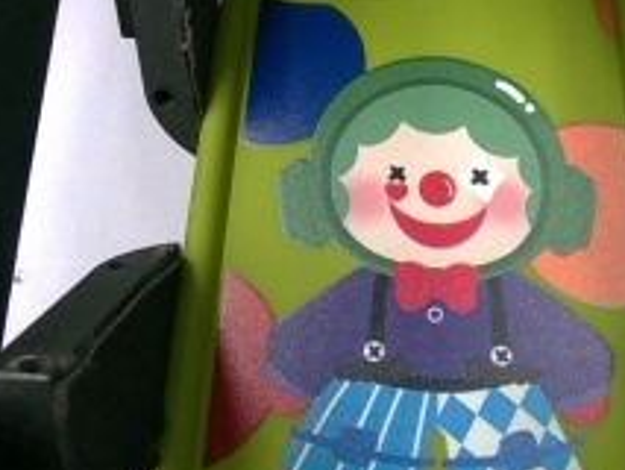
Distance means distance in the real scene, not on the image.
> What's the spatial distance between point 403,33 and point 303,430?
60 millimetres.
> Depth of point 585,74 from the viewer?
91 millimetres.
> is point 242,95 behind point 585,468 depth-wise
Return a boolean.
True
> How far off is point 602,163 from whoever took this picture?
86 millimetres.
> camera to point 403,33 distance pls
97 millimetres.
